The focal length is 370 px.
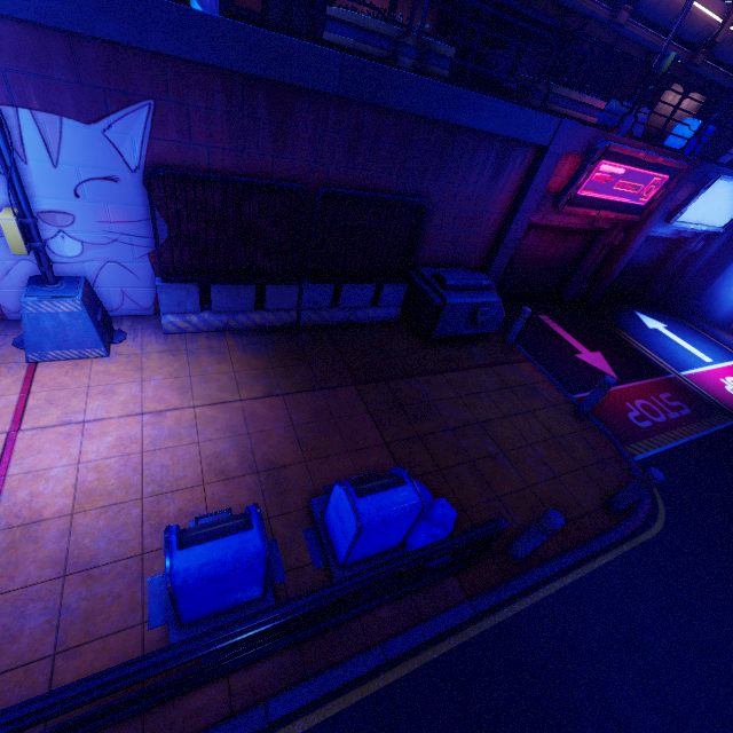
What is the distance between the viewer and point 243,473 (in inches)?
202

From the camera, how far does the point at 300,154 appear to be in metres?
6.27

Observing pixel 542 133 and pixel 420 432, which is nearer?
pixel 420 432

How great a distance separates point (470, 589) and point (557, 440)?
373 cm

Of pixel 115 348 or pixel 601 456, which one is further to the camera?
pixel 601 456

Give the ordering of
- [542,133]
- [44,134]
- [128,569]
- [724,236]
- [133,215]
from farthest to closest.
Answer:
[724,236], [542,133], [133,215], [44,134], [128,569]

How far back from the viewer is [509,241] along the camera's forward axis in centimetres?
921

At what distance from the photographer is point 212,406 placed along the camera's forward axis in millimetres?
5863

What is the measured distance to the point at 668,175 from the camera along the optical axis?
955 centimetres

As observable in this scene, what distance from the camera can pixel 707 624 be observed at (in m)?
5.25

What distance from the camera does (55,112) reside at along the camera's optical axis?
189 inches

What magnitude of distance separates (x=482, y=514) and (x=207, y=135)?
7.11 m

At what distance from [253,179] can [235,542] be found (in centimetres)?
528

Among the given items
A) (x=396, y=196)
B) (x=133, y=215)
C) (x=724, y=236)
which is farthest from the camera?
(x=724, y=236)

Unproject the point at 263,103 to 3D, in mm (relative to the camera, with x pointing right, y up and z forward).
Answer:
(-1568, 4020, 5605)

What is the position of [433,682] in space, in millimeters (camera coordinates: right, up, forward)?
(736, -3467, 4027)

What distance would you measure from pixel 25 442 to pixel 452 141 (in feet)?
27.9

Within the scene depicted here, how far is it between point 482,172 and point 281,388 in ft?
20.6

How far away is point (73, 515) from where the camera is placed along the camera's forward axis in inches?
167

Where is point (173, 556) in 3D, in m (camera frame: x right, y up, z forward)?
(-1.66, -1.63, 3.14)

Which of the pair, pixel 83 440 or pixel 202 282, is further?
pixel 202 282

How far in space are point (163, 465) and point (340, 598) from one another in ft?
9.89

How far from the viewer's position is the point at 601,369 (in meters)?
10.0
